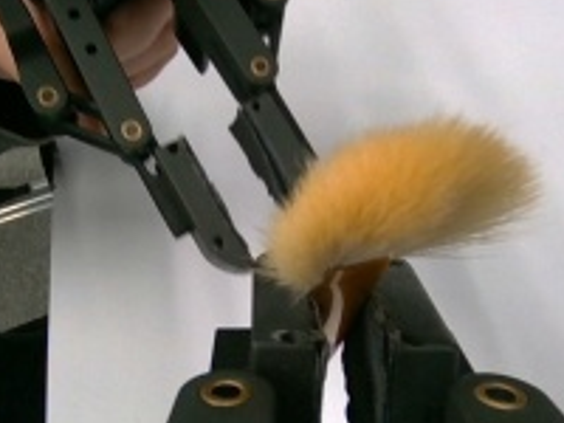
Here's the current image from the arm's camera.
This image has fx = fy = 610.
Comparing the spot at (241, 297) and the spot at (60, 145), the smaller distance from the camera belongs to the spot at (241, 297).
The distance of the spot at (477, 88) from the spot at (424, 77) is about 0.03 meters.
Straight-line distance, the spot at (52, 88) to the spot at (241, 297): 0.15 meters.
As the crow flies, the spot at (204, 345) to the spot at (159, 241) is 0.07 meters.
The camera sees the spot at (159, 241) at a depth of 0.32 meters.
